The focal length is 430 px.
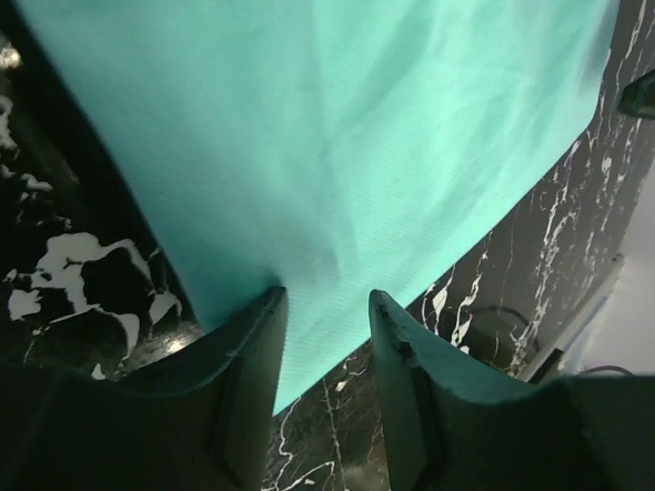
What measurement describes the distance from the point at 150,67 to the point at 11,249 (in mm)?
49

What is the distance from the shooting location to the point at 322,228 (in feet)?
0.486

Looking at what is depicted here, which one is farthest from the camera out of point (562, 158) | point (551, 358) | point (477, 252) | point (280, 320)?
point (551, 358)

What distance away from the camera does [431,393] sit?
65 mm

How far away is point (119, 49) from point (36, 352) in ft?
0.243

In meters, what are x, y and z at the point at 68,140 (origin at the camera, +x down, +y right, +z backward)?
(-0.022, -0.055, -0.091)

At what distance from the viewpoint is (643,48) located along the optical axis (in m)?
0.317

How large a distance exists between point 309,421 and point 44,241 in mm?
151

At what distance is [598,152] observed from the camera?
349 millimetres

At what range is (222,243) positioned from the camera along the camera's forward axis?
0.415ft

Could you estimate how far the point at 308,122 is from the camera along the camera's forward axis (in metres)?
0.127

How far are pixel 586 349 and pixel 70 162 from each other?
869mm

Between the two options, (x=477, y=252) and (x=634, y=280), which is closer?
(x=477, y=252)

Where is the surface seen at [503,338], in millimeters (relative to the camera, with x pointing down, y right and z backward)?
(82, 155, -380)

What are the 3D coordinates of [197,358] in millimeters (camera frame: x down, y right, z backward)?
(22, -25, -83)

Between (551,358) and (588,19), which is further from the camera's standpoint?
(551,358)

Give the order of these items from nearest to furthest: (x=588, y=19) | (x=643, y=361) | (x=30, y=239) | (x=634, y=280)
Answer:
(x=30, y=239) < (x=588, y=19) < (x=634, y=280) < (x=643, y=361)

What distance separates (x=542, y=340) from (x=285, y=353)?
16.99 inches

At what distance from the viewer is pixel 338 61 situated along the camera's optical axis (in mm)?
124

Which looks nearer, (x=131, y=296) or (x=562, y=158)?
(x=131, y=296)

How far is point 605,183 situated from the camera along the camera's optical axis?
402mm

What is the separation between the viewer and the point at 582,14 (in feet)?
0.645

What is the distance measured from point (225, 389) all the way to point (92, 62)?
70mm
